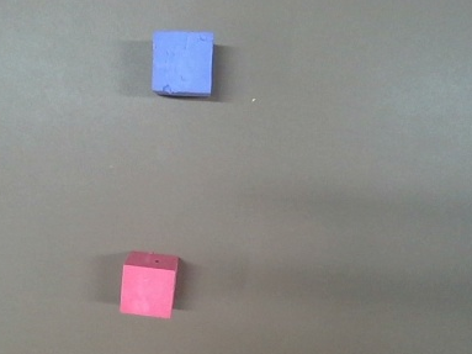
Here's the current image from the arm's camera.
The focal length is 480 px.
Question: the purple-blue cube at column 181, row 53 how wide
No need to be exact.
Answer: Around 6 cm.

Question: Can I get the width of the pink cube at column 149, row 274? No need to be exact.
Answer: Around 6 cm.

